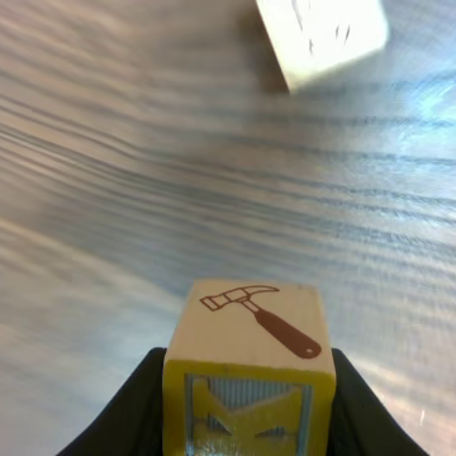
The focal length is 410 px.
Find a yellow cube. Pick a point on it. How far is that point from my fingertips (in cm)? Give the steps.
Where the fingertips would meet: at (231, 374), depth ~ 9.5 cm
Yellow cube: at (250, 369), depth ~ 7.2 cm
Ahead = object depth - fingertip depth = 7.2 - 9.5 = -2.3 cm
Right of the fingertips ~ 0.3 cm
Down from the fingertips ~ -0.9 cm
Straight-line distance = sqrt(ahead**2 + right**2 + down**2) = sqrt((-2.3)**2 + 0.3**2 + (-0.9)**2) = 2.5 cm
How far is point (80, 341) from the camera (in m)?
0.193
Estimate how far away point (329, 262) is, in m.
0.167
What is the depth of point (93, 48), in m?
0.158
